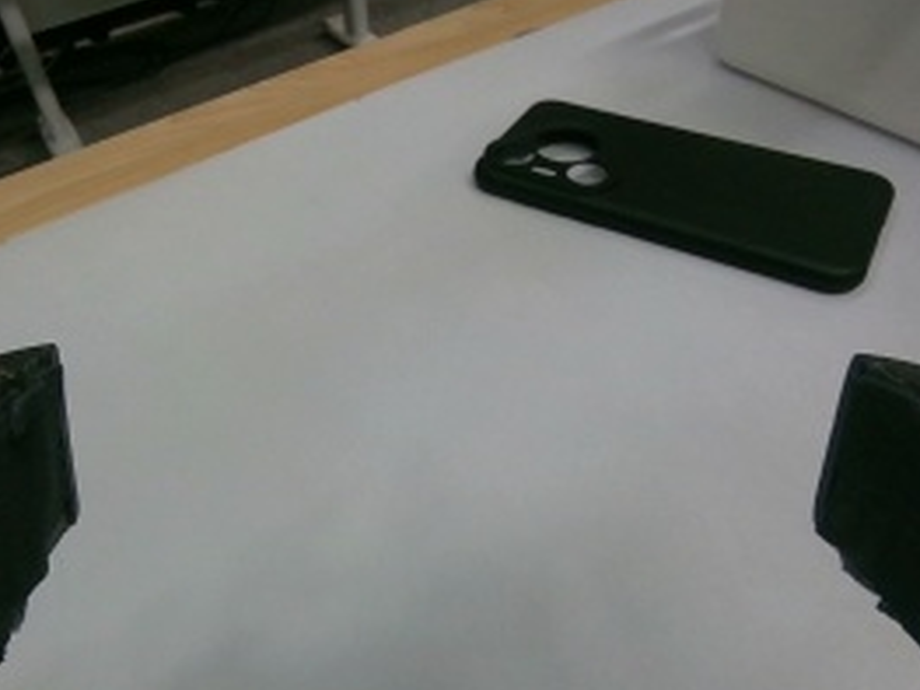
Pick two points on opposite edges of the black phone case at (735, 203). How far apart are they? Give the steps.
True span ≈ 15.7 cm
Edges: (496, 144), (876, 239)
Apparent span = √((876 − 496)² + (239 − 144)²) = 392 px
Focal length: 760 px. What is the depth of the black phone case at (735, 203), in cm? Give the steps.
Distance = focal length × true span ÷ apparent span = 760 × 15.7 ÷ 392 = 30.4 cm
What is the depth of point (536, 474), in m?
0.237
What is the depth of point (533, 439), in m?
0.246
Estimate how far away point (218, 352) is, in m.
0.287
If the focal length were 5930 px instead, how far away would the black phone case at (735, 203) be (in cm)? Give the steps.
Distance = focal length × true span ÷ apparent span = 5930 × 15.7 ÷ 392 = 237.5 cm
